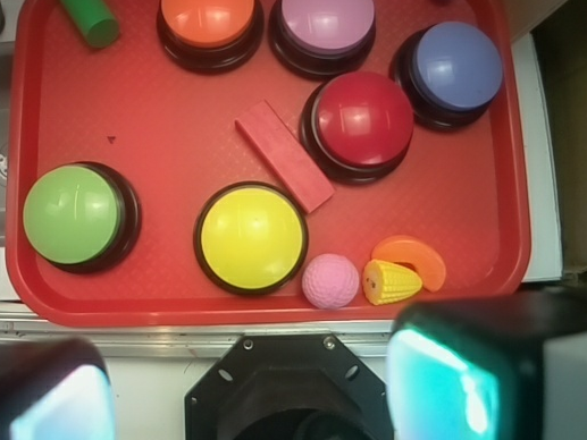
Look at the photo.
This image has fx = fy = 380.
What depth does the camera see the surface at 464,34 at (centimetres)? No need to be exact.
Approx. 29cm.
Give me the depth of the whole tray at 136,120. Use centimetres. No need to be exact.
Approx. 29cm.
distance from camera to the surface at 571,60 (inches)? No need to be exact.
Approx. 12in.
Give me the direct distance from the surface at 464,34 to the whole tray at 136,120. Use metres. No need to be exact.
Approx. 0.26m.
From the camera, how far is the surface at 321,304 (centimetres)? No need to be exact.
Approx. 27cm.
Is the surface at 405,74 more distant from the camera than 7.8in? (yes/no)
Yes.
